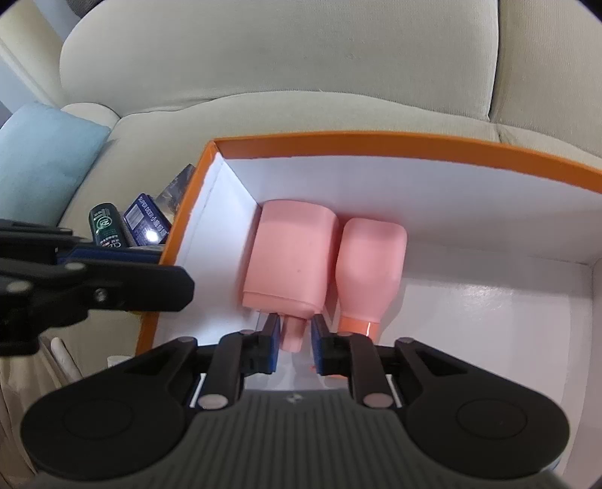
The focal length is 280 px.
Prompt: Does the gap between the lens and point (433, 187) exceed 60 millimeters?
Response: Yes.

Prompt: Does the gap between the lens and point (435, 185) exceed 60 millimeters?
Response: Yes.

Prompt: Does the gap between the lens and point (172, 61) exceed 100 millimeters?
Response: Yes.

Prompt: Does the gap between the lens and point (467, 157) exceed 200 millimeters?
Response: No.

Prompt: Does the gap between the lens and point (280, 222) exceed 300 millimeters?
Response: No.

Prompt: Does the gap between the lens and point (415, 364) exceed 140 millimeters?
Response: No.

